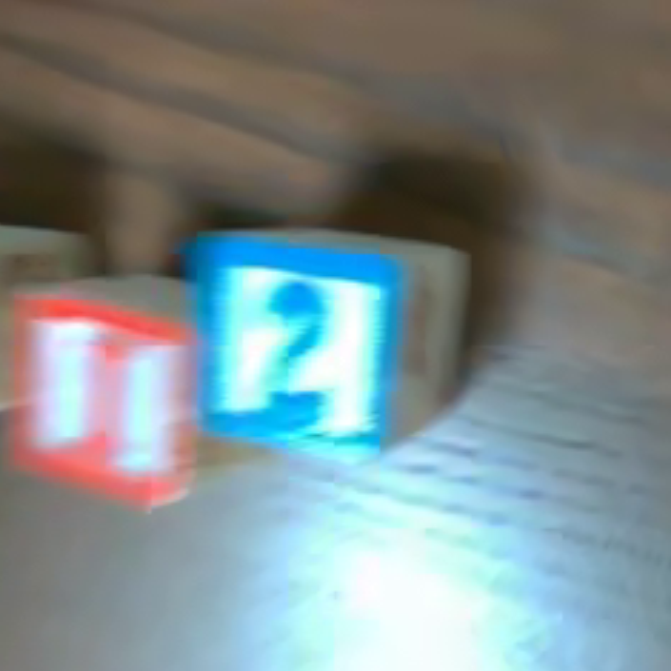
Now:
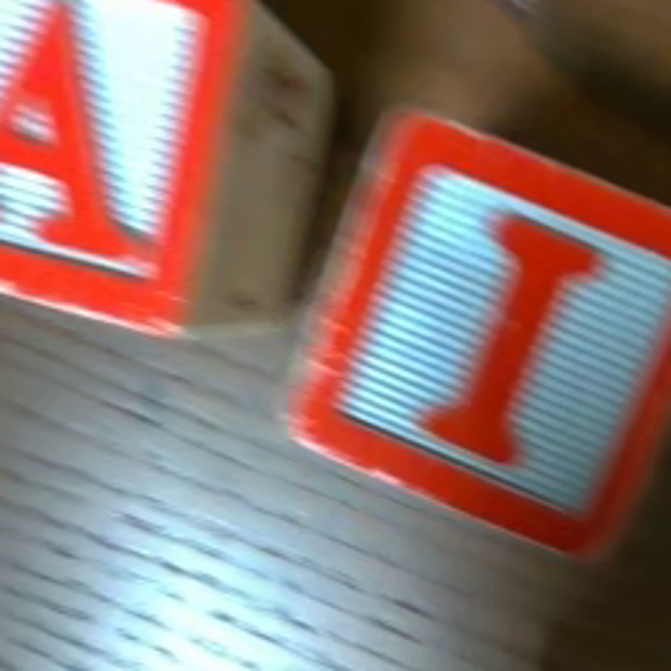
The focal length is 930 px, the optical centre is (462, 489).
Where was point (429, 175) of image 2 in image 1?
[42, 322]
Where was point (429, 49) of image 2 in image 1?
[124, 210]
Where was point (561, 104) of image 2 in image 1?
[198, 229]
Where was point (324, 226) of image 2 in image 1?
hidden
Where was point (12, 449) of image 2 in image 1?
out of view
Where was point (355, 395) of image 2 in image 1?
[49, 433]
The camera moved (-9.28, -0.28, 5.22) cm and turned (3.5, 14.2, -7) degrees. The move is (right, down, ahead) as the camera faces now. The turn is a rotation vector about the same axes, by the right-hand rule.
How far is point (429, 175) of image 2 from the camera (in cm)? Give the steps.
Match in image 1: (42, 322)
Lens distortion: small
With the camera's turn undone = (42, 322) rotated by (-3.5, -14.2, 7) degrees = (-244, 286)
Shift in x = -244 - 429 = -673 px
Pixels from centre = -244 - 462 = -706 px
Depth = (focal length * move right - pixels from centre * move ahead) / shift = (930 * (-9.28) - (-706) * 5.22) / (-673) = (-8630.4 - (-3685.32)) / (-673) = -4945.08 / (-673) = 7.3 cm
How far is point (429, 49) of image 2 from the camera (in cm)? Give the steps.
Match in image 1: (124, 210)
Lens distortion: small
With the camera's turn undone = (124, 210) rotated by (-3.5, -14.2, 7) degrees = (-119, 181)
Shift in x = -119 - 429 = -548 px
Pixels from centre = -119 - 462 = -581 px
Depth = (focal length * move right - pixels from centre * move ahead) / shift = (930 * (-9.28) - (-581) * 5.22) / (-548) = (-8630.4 - (-3032.82)) / (-548) = -5597.58 / (-548) = 10.2 cm
